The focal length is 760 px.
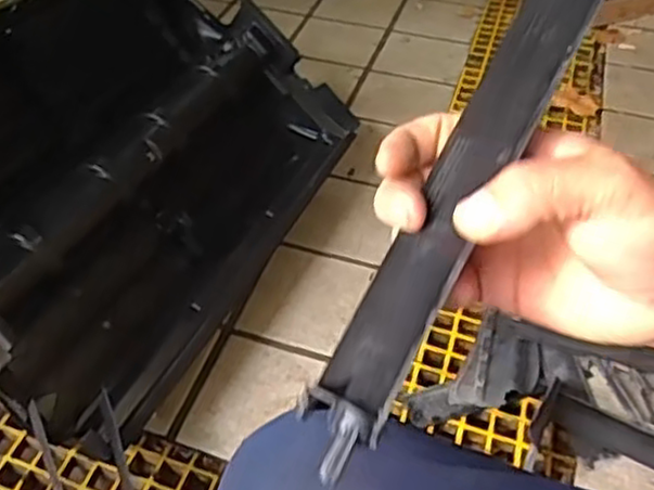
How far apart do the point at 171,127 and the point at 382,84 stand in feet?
2.33

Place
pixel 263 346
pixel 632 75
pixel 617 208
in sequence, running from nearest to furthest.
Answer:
1. pixel 617 208
2. pixel 263 346
3. pixel 632 75

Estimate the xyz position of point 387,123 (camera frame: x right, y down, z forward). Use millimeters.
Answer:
(125, -254, 1585)

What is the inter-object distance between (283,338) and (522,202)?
2.966 feet

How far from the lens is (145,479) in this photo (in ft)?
3.26

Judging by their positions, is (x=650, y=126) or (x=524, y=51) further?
(x=650, y=126)

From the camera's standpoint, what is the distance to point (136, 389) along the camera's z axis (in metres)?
1.05

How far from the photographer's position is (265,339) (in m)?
1.18

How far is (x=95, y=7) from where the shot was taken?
1.27m

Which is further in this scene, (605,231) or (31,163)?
(31,163)

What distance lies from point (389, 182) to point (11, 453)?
0.84 metres

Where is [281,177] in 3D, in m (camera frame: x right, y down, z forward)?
(-0.089, -0.132, 1.465)

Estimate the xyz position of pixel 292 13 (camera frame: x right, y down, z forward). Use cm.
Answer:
(-9.5, -63.8, 205.2)

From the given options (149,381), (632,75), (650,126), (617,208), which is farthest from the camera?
(632,75)

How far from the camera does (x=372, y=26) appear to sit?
199.4cm

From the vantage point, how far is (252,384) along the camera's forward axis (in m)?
1.11

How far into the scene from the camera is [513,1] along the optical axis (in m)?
2.16

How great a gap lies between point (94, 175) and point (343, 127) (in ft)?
1.90

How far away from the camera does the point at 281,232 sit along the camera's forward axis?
1.27 metres

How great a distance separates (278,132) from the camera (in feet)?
4.78

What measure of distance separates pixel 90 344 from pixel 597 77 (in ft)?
4.41

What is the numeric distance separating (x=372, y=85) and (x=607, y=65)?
599 mm
